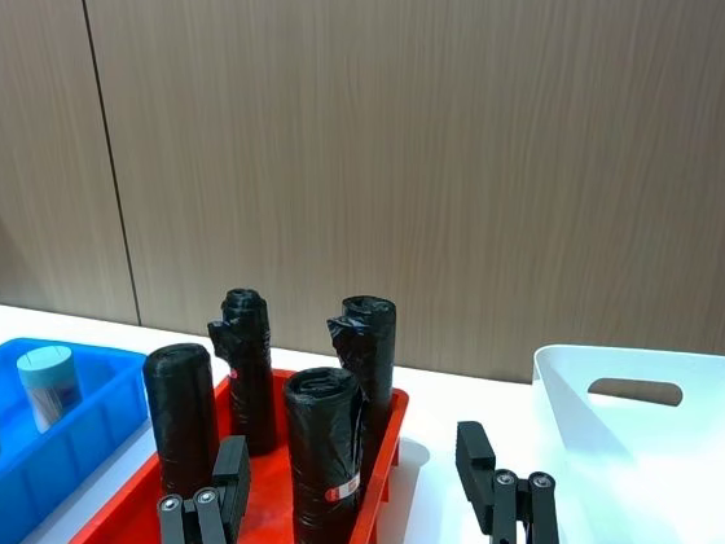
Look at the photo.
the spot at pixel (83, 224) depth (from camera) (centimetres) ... 71.0
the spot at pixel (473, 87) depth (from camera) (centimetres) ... 51.6
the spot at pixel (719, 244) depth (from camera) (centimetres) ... 49.8
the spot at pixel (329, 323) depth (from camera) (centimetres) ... 41.9
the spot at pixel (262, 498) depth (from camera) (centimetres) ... 42.7
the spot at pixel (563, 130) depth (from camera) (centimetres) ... 50.5
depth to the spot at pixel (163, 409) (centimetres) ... 33.0
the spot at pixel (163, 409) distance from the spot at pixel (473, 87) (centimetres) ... 41.1
